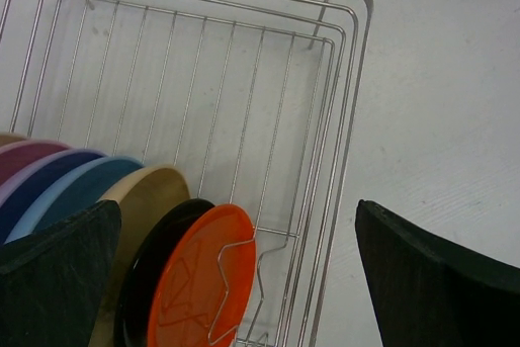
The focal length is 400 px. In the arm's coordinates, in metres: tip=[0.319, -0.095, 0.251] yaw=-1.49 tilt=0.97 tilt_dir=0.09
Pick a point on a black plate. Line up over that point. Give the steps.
Black plate: at (153, 255)
Where the gripper would land: (251, 203)
Error right in the image ≈ -0.062 m
Error up in the image ≈ -0.033 m
Image right, in the arm's axes = (cos(yaw), sin(yaw)) = (cos(-1.49), sin(-1.49)) = (0.081, -0.997)
Image up, in the arm's axes = (-sin(yaw), cos(yaw)) = (0.997, 0.081)
Move = error right · image right + error up · image up = -0.062 · (0.081, -0.997) + (-0.033) · (0.997, 0.081) = (-0.038, 0.059) m
New position = tip + move = (0.319, -0.095) + (-0.038, 0.059) = (0.281, -0.036) m
Length of the move = √((-0.038)² + 0.059²) = 0.070 m
Lined up already (within 0.02 m)? 0.070 ≥ 0.02, so no
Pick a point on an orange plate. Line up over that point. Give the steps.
Orange plate: at (191, 290)
Where the gripper would land: (251, 203)
Error right in the image ≈ -0.041 m
Error up in the image ≈ -0.062 m
Image right, in the arm's axes = (cos(yaw), sin(yaw)) = (cos(-1.49), sin(-1.49)) = (0.081, -0.997)
Image up, in the arm's axes = (-sin(yaw), cos(yaw)) = (0.997, 0.081)
Move = error right · image right + error up · image up = -0.041 · (0.081, -0.997) + (-0.062) · (0.997, 0.081) = (-0.065, 0.036) m
New position = tip + move = (0.319, -0.095) + (-0.065, 0.036) = (0.254, -0.059) m
Length of the move = √((-0.065)² + 0.036²) = 0.074 m
Lined up already (within 0.02 m)? 0.074 ≥ 0.02, so no
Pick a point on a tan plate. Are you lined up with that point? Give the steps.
Tan plate: at (151, 190)
Where the gripper would land: (251, 203)
Error right in the image ≈ -0.063 m
Error up in the image ≈ 0.010 m
Image right, in the arm's axes = (cos(yaw), sin(yaw)) = (cos(-1.49), sin(-1.49)) = (0.081, -0.997)
Image up, in the arm's axes = (-sin(yaw), cos(yaw)) = (0.997, 0.081)
Move = error right · image right + error up · image up = -0.063 · (0.081, -0.997) + 0.010 · (0.997, 0.081) = (0.005, 0.064) m
New position = tip + move = (0.319, -0.095) + (0.005, 0.064) = (0.324, -0.031) m
Length of the move = √(0.005² + 0.064²) = 0.064 m
Lined up (within 0.02 m)? 0.064 ≥ 0.02, so no
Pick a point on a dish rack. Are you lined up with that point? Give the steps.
Dish rack: at (213, 64)
Where the gripper would land: (251, 203)
Error right in the image ≈ -0.037 m
Error up in the image ≈ 0.141 m
Image right, in the arm's axes = (cos(yaw), sin(yaw)) = (cos(-1.49), sin(-1.49)) = (0.081, -0.997)
Image up, in the arm's axes = (-sin(yaw), cos(yaw)) = (0.997, 0.081)
Move = error right · image right + error up · image up = -0.037 · (0.081, -0.997) + 0.141 · (0.997, 0.081) = (0.138, 0.048) m
New position = tip + move = (0.319, -0.095) + (0.138, 0.048) = (0.457, -0.047) m
Length of the move = √(0.138² + 0.048²) = 0.146 m
Lined up (within 0.02 m)? 0.146 ≥ 0.02, so no
